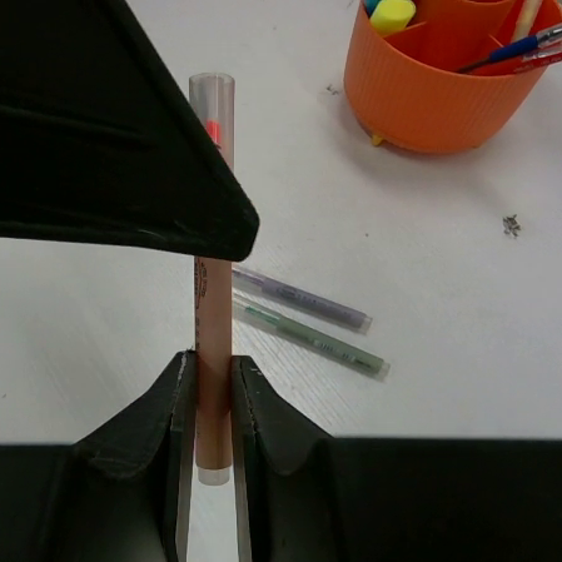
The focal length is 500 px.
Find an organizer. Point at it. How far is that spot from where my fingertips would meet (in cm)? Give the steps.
Where the fingertips would meet: at (212, 365), depth ≈ 14.9 cm
Organizer: at (414, 104), depth ≈ 36.3 cm
Forward = object depth - fingertip depth = 36.3 - 14.9 = 21.4 cm
Right of the fingertips ≈ 15.0 cm
Down from the fingertips ≈ -16.3 cm
Straight-line distance = sqrt(forward^2 + right^2 + down^2) = sqrt(21.4^2 + 15.0^2 + (-16.3)^2) = 30.8 cm
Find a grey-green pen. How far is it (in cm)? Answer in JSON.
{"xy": [287, 328], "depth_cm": 34.5}
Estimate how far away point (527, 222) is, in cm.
39.2
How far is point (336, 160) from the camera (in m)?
0.421
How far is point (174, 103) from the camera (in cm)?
10.1
